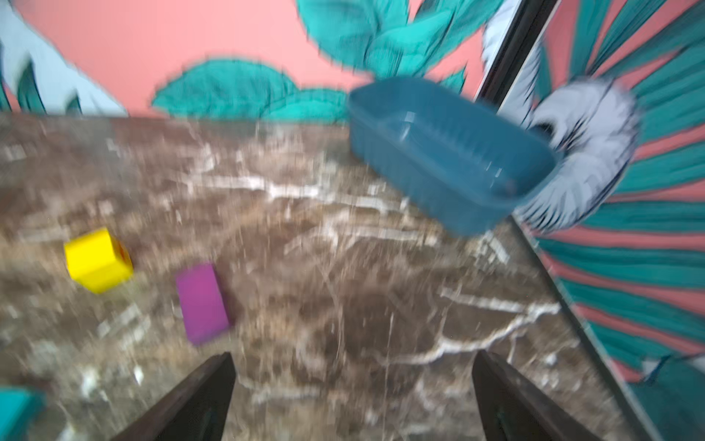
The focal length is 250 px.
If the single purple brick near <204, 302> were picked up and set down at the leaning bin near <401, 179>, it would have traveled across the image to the right.
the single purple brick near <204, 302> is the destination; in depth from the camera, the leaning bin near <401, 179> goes closer
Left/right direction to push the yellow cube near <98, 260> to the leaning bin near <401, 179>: right.
